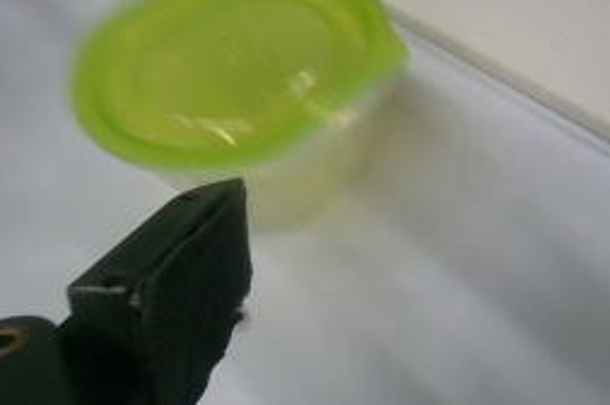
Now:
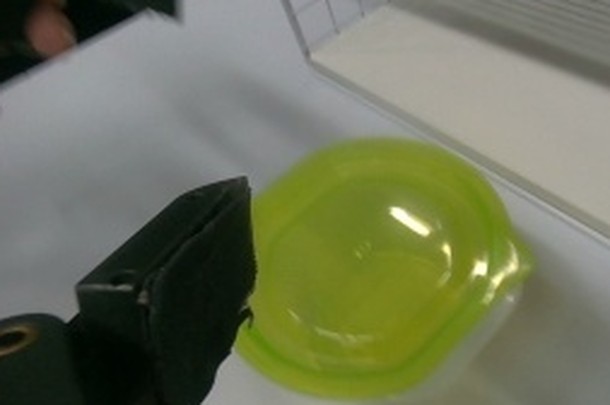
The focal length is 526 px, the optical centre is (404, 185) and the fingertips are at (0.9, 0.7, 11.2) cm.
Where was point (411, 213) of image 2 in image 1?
[291, 28]
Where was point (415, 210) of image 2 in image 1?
[296, 25]
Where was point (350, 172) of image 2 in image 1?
out of view
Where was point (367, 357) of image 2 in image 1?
[224, 140]
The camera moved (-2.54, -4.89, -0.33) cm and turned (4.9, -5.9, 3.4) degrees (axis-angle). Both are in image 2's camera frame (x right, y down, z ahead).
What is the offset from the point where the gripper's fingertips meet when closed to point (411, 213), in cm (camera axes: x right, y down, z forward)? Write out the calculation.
In image 1: (291, 28)
Lens distortion: small
Without the rotation = (291, 28) rotated by (-4.9, 5.9, -3.4) degrees = (341, 83)
Shift in y = 83 - 213 = -130 px
Pixels from centre = 83 - 185 = -102 px
Depth = (focal length * move down - pixels from centre * move ahead) / shift = (526 * (-4.89) - (-102) * (-0.33)) / (-130) = (-2572.14 - 33.66) / (-130) = -2605.8 / (-130) = 20.0 cm
Right of the camera = (x - centre x) * depth / focal length = (411 - 404) * 20.0 / 526 = 0.3 cm
Down from the camera = (y - centre y) * depth / focal length = (213 - 185) * 20.0 / 526 = 1.1 cm
Offset = (right, down, depth) - fingertips = (0.3, 1.1, 20.0) - (0.9, 0.7, 11.2) = (-0.6, 0.4, 8.8) cm
Is that point where the fingertips would close? no
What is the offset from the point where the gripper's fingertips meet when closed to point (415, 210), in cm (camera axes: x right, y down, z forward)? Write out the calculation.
In image 1: (296, 25)
Lens distortion: small
Without the rotation = (296, 25) rotated by (-4.9, 5.9, -3.4) degrees = (346, 80)
Shift in y = 80 - 210 = -130 px
Pixels from centre = 80 - 185 = -105 px
Depth = (focal length * move down - pixels from centre * move ahead) / shift = (526 * (-4.89) - (-105) * (-0.33)) / (-130) = (-2572.14 - 34.65) / (-130) = -2606.79 / (-130) = 20.1 cm
Right of the camera = (x - centre x) * depth / focal length = (415 - 404) * 20.1 / 526 = 0.4 cm
Down from the camera = (y - centre y) * depth / focal length = (210 - 185) * 20.1 / 526 = 1.0 cm
Offset = (right, down, depth) - fingertips = (0.4, 1.0, 20.1) - (0.9, 0.7, 11.2) = (-0.5, 0.3, 8.9) cm
Is that point where the fingertips would close? no
